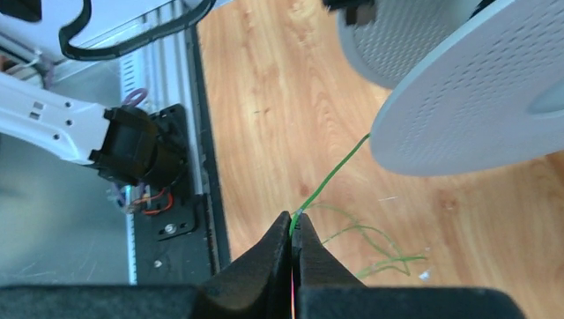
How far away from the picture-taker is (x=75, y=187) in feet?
2.092

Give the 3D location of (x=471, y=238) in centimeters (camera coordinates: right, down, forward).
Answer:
(20.2, 8.4, 38.7)

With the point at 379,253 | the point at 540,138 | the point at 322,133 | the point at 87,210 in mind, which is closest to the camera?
the point at 540,138

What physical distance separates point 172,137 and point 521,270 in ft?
1.549

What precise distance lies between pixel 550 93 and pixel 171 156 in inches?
17.96

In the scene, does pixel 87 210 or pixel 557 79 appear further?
pixel 87 210

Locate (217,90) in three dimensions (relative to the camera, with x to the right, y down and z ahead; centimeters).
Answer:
(-9.6, -10.4, 58.4)

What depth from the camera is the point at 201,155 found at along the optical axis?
1.834 ft

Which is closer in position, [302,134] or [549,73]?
[549,73]

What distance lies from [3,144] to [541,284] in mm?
884

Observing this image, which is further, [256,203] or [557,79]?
[256,203]

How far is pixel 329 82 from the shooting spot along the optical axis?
0.512m

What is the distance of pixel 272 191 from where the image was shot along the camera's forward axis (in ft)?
1.628

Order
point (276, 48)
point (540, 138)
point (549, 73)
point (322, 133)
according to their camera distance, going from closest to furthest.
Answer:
point (549, 73), point (540, 138), point (322, 133), point (276, 48)

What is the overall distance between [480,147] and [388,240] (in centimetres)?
25.0

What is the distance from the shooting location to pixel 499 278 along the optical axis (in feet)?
1.197

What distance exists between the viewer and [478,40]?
0.353 feet

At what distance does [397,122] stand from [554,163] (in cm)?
31.9

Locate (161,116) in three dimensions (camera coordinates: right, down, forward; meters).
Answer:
(-0.181, -0.064, 0.591)

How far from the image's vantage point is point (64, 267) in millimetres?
593

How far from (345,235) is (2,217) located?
0.610 m

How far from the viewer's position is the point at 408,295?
0.032 meters

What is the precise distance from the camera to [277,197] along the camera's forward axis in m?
0.492
